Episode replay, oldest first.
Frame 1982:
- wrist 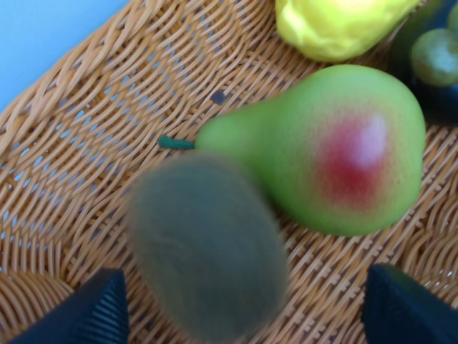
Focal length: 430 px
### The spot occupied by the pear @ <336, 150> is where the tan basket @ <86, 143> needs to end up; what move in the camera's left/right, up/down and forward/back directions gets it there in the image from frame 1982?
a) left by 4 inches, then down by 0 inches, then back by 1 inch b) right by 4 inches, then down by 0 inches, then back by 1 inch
b

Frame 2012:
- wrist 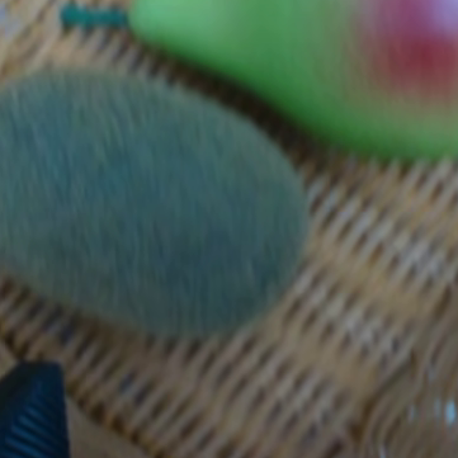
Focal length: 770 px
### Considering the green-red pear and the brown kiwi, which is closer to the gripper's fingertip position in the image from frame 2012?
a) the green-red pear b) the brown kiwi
b

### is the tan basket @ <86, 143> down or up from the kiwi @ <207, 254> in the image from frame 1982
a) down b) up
b

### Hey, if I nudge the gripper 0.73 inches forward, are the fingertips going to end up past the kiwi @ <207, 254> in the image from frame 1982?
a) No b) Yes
a

